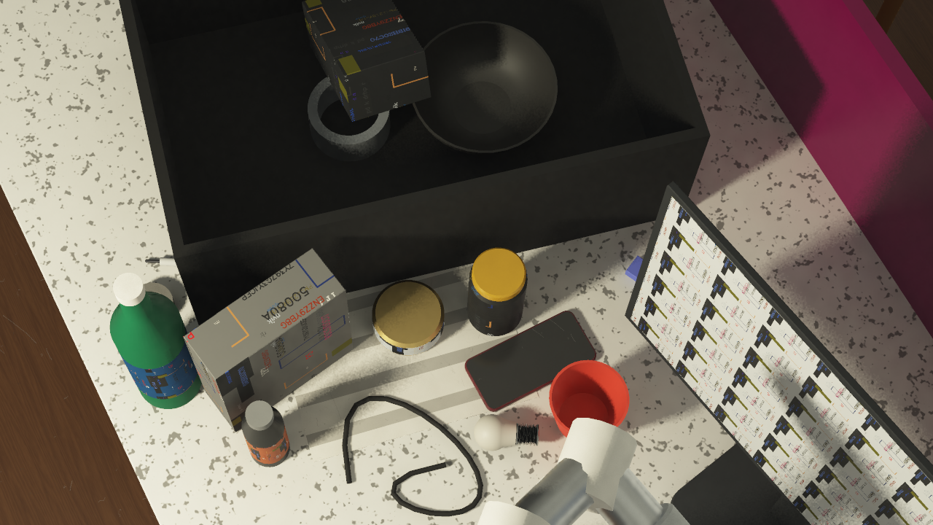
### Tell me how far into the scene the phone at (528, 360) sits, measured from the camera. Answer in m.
1.98

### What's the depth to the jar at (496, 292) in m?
1.88

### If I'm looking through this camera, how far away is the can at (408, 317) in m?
1.97

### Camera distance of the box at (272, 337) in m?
1.78

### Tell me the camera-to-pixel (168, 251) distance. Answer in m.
2.03

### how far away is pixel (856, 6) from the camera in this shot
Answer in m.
1.84

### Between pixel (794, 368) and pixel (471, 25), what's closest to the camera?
pixel (794, 368)

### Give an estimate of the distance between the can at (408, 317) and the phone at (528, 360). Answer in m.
0.15

